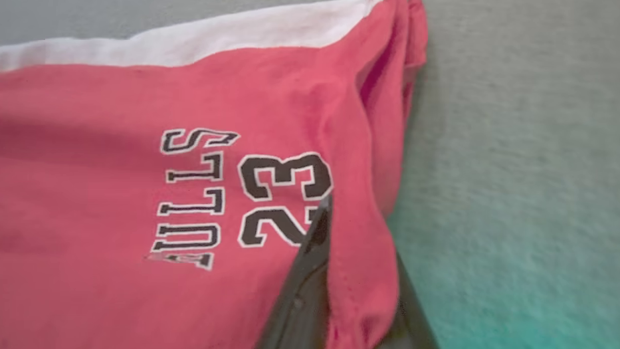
Between the point at (62, 149) and the point at (523, 101), the nearer to the camera turns out to be the point at (523, 101).
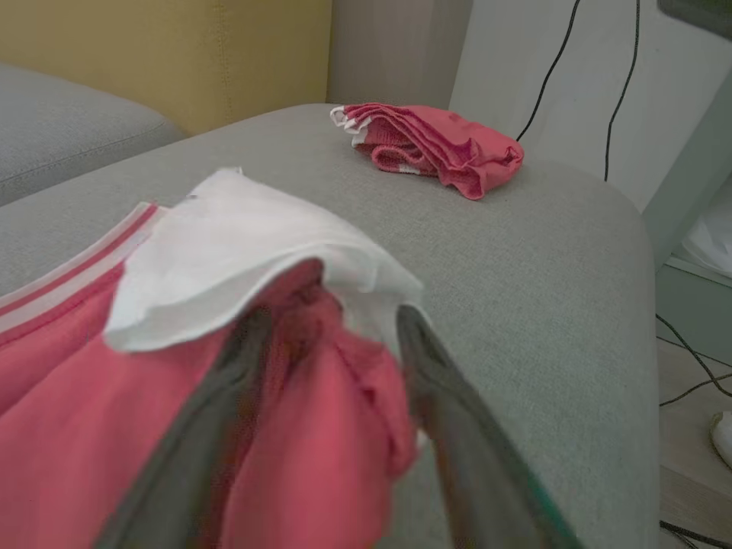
Between the point at (347, 43) and the point at (563, 244), the nearer to the camera turns out to be the point at (563, 244).
